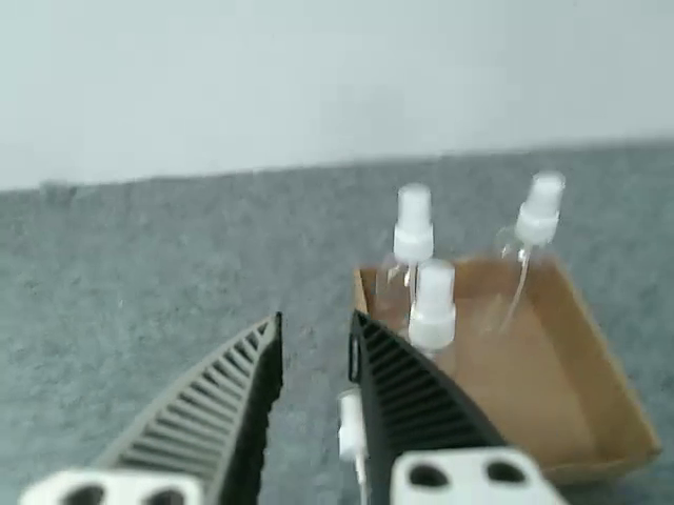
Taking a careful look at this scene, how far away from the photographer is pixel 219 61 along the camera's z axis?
46.4 centimetres

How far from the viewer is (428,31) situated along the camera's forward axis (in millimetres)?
468

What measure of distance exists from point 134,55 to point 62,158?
151mm

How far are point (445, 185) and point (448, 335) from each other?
0.33 m

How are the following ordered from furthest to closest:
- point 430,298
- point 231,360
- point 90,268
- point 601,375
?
point 90,268, point 601,375, point 430,298, point 231,360

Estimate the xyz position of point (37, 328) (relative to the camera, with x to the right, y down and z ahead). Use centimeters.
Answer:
(-25.8, 6.3, 41.2)

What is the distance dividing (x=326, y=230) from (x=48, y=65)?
305 mm

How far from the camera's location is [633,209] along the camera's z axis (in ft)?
1.68

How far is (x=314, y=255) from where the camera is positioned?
0.47m

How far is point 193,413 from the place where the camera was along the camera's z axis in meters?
0.09

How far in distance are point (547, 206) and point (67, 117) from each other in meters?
0.46

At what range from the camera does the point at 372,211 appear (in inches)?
20.49

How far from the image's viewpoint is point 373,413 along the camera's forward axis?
0.296ft

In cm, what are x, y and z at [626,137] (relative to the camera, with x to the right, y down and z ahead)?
(36.1, -14.8, 59.3)

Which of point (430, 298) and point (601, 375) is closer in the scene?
point (430, 298)

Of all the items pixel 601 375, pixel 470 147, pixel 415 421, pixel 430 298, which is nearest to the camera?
pixel 415 421

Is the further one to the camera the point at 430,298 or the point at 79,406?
the point at 79,406

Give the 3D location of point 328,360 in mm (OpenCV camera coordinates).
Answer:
(-7, 86, 391)

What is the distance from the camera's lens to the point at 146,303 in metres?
0.43

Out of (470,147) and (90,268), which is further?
(470,147)

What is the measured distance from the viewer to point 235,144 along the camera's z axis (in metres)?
0.54

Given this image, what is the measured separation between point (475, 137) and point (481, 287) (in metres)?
0.23

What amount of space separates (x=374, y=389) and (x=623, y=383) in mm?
299
